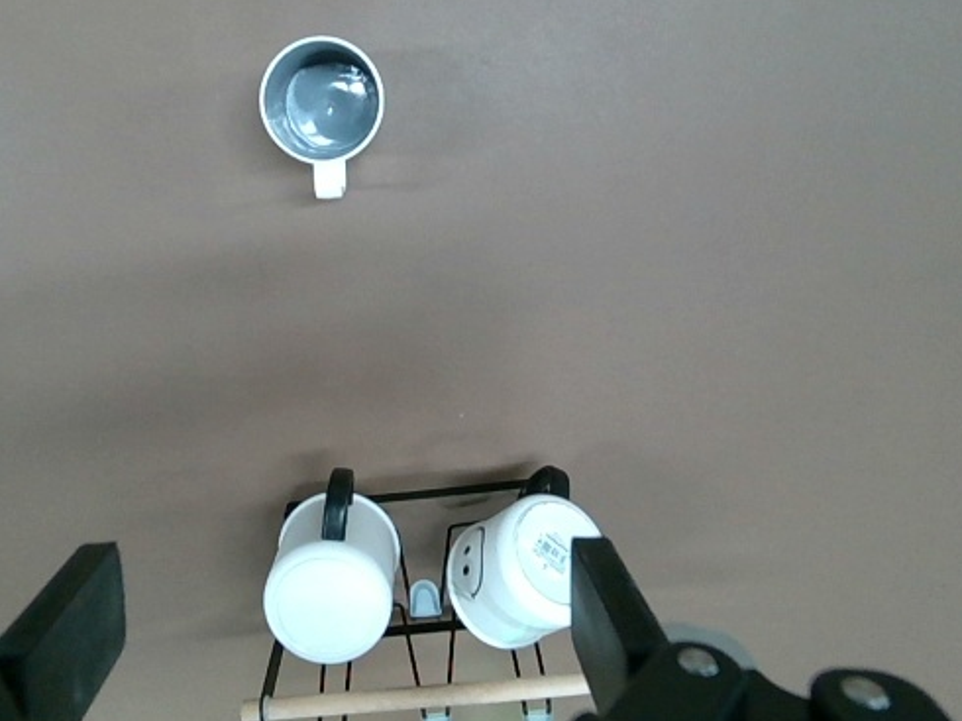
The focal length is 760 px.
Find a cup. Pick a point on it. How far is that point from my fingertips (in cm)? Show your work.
Where the fingertips would meet: pixel (347, 552), depth ≈ 16.4 cm
Cup: pixel (328, 586), depth ≈ 44.0 cm
Ahead = object depth - fingertip depth = 44.0 - 16.4 = 27.6 cm
Right of the fingertips ≈ -2.9 cm
Down from the fingertips ≈ 12.0 cm
Distance = √(ahead² + right² + down²) = √(27.6² + (-2.9)² + 12.0²) = 30.2 cm
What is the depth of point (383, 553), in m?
0.475
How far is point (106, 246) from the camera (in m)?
0.616
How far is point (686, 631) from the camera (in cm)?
67.3
